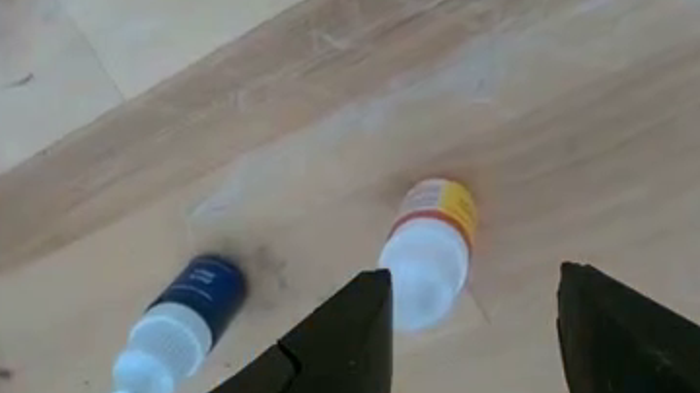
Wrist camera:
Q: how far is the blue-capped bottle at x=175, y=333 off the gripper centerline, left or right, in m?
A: 0.064 left
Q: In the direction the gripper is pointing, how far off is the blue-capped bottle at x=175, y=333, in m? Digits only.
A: 0.024
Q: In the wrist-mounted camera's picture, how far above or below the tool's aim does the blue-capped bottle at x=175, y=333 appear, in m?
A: 0.028 down
